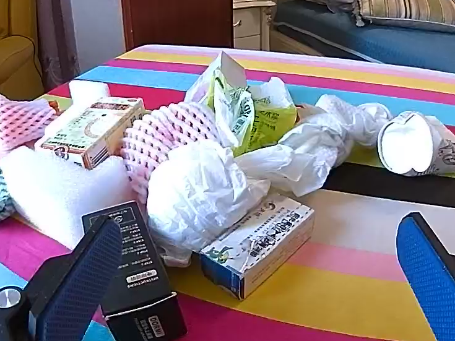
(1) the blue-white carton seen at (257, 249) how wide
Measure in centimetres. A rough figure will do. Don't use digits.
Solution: four centimetres
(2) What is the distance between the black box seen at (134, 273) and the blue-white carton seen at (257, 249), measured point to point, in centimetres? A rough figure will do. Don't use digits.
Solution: seven centimetres
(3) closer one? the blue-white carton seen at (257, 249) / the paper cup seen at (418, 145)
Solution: the blue-white carton
